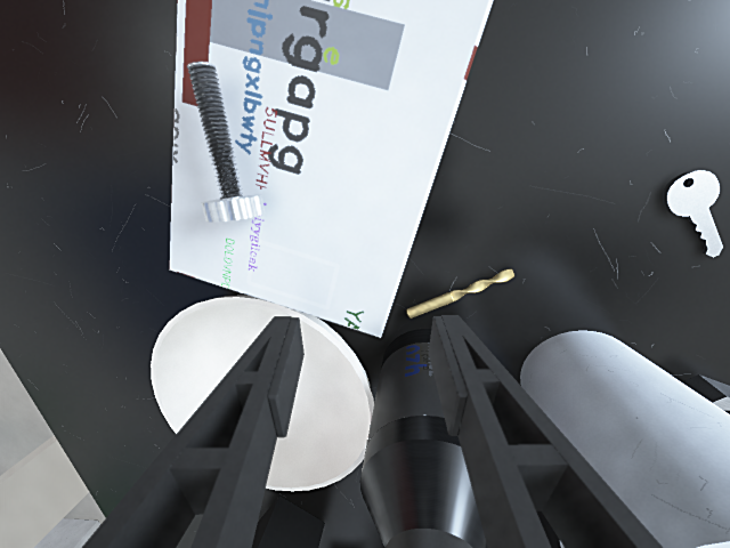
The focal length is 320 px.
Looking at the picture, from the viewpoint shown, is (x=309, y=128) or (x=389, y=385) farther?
(x=389, y=385)

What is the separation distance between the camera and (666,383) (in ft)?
0.399

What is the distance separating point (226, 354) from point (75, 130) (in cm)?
15.3

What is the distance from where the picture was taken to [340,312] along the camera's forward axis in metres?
0.094

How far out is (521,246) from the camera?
160 millimetres

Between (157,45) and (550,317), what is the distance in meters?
0.242

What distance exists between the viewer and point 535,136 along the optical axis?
5.62 inches

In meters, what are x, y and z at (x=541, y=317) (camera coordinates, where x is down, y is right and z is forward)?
(0.024, 0.094, 0.171)

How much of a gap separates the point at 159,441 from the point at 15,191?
0.662ft

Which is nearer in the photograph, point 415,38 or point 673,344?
point 415,38

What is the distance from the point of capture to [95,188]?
0.618ft

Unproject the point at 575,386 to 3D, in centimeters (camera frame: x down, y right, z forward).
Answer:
(4.7, 8.9, 13.4)

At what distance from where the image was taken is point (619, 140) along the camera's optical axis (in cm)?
13.8

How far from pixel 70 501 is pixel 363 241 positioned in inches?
84.40

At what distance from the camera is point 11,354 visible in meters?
0.250

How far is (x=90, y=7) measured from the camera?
155 mm

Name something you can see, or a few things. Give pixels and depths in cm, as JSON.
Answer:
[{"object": "bolt", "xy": [220, 150], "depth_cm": 7.4}, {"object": "box", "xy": [317, 143], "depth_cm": 7.9}, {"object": "bottle", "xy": [416, 458], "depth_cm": 10.9}, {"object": "bowl", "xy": [319, 400], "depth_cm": 21.0}, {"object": "cup", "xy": [639, 434], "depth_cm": 10.1}, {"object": "key", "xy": [696, 204], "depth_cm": 13.9}]

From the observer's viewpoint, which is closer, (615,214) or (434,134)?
(434,134)
